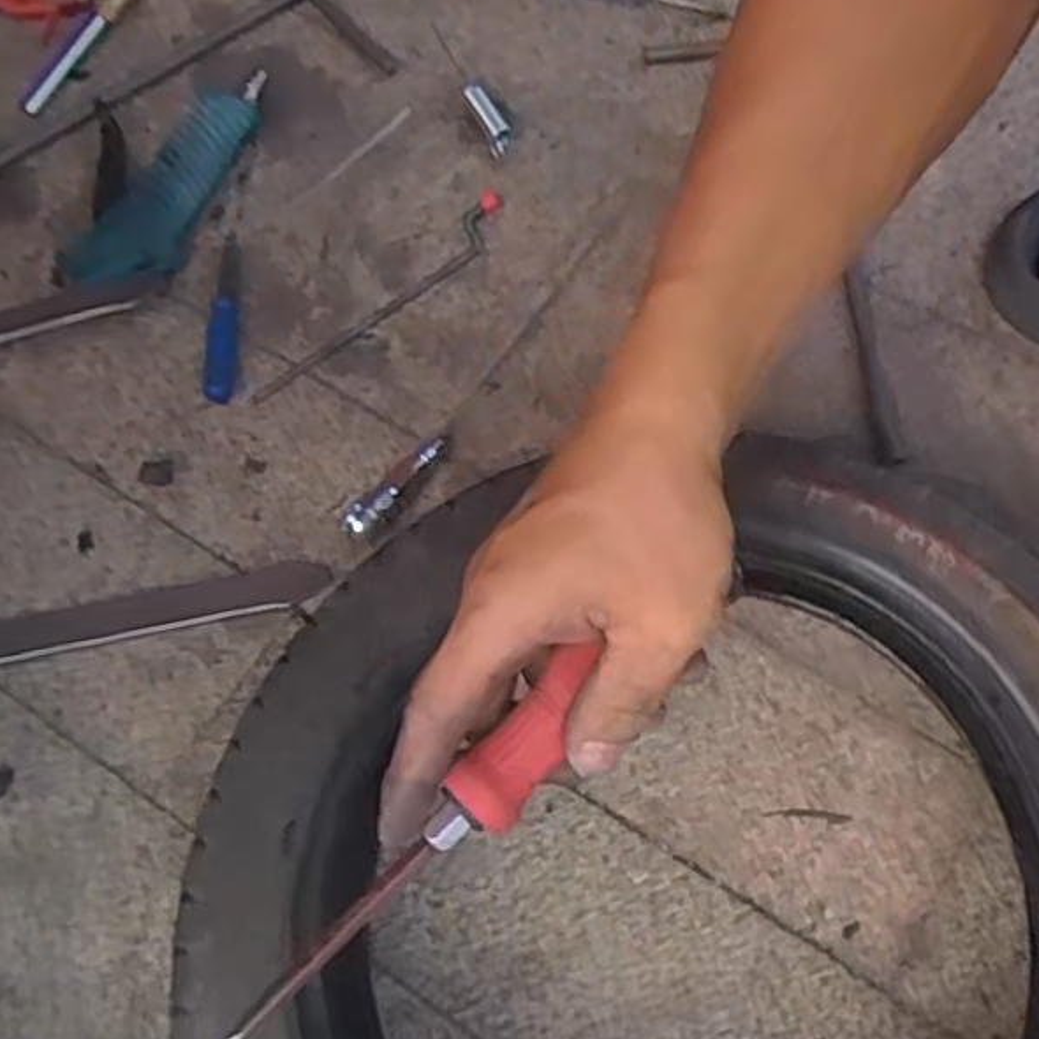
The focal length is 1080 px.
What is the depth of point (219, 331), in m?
0.557
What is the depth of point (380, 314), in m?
0.577
